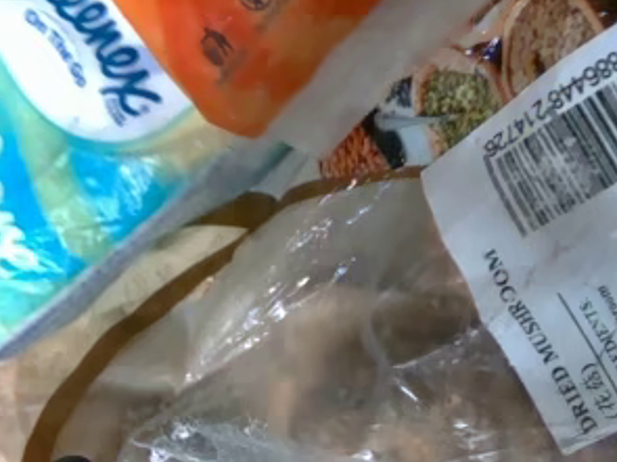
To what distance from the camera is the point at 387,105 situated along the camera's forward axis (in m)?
0.102

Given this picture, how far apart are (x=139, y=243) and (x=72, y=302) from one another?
1.8cm

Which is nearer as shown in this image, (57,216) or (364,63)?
(364,63)

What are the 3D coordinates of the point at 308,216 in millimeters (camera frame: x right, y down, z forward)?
(0, -2, 112)

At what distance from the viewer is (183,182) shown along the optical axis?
0.111 m

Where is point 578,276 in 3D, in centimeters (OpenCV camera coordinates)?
(3.8, 0.6, 9.1)

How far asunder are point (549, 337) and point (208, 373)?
5.8 centimetres

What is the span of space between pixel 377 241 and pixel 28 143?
0.186 ft

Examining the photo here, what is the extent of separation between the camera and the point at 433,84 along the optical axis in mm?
98

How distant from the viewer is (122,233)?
0.379 feet

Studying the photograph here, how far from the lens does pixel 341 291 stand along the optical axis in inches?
4.31

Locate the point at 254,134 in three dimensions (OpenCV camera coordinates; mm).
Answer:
(-7, -13, 98)

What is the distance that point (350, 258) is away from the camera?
109 mm

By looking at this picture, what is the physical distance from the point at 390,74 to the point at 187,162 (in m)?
0.034

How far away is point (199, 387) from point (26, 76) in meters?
0.056

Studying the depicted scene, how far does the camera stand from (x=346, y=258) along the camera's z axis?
0.358ft

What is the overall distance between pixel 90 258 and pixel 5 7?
0.039 m

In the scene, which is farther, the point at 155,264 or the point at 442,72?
the point at 155,264

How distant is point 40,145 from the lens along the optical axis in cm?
11.5

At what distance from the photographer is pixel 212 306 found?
120 millimetres

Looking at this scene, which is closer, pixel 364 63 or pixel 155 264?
pixel 364 63
